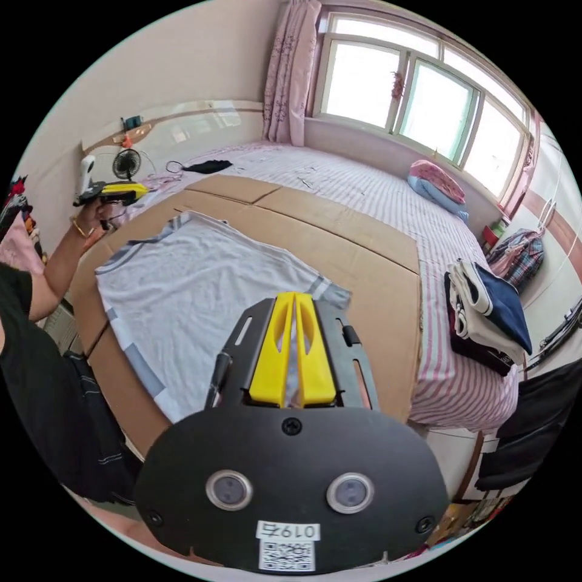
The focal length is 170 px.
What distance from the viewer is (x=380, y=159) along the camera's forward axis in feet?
5.77

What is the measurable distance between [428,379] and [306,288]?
457 mm

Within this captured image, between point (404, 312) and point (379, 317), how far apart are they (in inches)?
4.20

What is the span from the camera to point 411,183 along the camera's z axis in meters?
1.48

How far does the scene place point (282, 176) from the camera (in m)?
1.11

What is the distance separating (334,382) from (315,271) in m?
0.46

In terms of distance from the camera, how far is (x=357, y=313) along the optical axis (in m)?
0.44

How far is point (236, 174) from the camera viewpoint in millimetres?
1076

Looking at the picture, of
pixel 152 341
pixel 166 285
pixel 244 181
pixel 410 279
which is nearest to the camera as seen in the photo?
pixel 152 341

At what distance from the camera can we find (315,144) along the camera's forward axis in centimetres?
197.8

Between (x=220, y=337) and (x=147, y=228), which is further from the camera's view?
(x=147, y=228)

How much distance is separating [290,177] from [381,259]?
96.6 cm

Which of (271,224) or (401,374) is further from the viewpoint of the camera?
(271,224)

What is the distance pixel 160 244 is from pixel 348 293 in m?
0.68

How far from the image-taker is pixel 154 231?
57.6cm

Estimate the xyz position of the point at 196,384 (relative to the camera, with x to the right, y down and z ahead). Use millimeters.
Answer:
(-199, 186, 291)

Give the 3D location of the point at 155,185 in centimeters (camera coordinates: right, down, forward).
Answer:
(-109.8, -87.3, 92.3)

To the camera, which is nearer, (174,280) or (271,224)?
(174,280)

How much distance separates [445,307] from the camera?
0.52 meters

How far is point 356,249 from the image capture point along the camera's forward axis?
60.8 centimetres

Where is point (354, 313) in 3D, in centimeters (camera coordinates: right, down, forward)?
(17.0, 4.9, 44.1)

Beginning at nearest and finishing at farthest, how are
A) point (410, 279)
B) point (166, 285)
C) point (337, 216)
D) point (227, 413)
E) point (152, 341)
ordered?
point (227, 413) → point (152, 341) → point (166, 285) → point (410, 279) → point (337, 216)

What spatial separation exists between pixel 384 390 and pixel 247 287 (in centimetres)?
43.1
